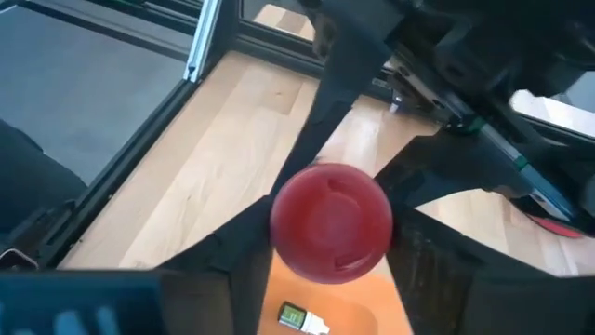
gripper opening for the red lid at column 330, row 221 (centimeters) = 3.7
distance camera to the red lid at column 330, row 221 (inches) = 3.5
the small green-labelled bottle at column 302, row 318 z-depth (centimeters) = 27.8
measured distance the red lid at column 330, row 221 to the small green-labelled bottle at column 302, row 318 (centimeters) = 22.6
